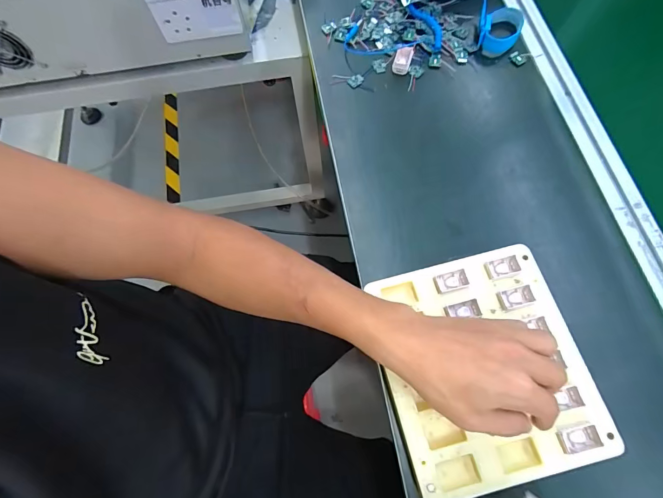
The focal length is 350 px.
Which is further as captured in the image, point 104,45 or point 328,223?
point 328,223

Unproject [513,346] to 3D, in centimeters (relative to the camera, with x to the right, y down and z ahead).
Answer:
(13.8, 7.4, 26.1)

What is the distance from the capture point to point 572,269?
15.05 inches

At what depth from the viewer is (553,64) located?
1.572 ft

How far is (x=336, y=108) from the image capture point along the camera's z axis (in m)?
0.463

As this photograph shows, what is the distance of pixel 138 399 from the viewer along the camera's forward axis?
26.9 cm

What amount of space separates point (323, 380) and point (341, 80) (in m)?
0.842

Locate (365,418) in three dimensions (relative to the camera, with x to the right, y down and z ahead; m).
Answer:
(0.097, 0.480, 0.979)

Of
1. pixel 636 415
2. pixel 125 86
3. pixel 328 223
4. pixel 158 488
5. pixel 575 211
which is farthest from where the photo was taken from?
pixel 328 223

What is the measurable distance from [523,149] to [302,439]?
0.484 m

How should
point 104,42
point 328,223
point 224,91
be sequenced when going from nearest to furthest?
point 104,42, point 328,223, point 224,91

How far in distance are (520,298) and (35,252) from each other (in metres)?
0.392

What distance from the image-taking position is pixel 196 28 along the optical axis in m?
0.528

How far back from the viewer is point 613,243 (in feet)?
1.282

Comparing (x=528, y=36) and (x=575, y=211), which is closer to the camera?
(x=575, y=211)

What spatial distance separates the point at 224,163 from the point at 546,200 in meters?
1.309

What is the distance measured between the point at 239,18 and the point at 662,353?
2.225ft

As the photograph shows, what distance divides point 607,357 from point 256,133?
132.6cm

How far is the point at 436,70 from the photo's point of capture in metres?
0.479

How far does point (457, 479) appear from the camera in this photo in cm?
30.0

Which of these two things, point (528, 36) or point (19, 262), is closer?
point (19, 262)

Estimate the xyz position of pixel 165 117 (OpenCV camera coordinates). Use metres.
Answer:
(-0.684, -0.543, 1.421)

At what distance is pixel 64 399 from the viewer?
202 mm
